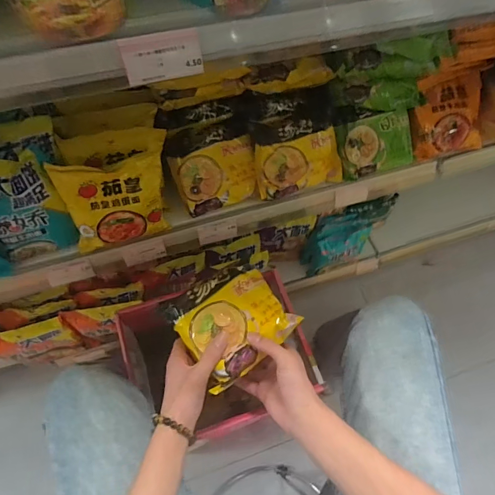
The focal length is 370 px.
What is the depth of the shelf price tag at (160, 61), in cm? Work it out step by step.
Opposite edges: (123, 63), (201, 49)
Actual size ≈ 7.1 cm
Size in the image = √((201 − 123)² + (63 − 49)²) = 79 px
Distance from the camera = focal length × actual size / size in the image = 370 × 7.1 / 79 = 33.3 cm
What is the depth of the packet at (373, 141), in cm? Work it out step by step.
Opposite edges: (337, 149), (411, 141)
Actual size ≈ 13.2 cm
Size in the image = √((411 − 337)² + (149 − 141)²) = 74 px
Distance from the camera = focal length × actual size / size in the image = 370 × 13.2 / 74 = 66.0 cm
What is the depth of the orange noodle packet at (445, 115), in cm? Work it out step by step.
Opposite edges: (478, 69), (417, 161)
Actual size ≈ 20.5 cm
Size in the image = √((478 − 417)² + (161 − 69)²) = 110 px
Distance from the camera = focal length × actual size / size in the image = 370 × 20.5 / 110 = 69.0 cm
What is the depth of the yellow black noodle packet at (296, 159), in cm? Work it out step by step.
Opposite edges: (254, 161), (336, 141)
Actual size ≈ 14.0 cm
Size in the image = √((336 − 254)² + (161 − 141)²) = 84 px
Distance from the camera = focal length × actual size / size in the image = 370 × 14.0 / 84 = 61.7 cm
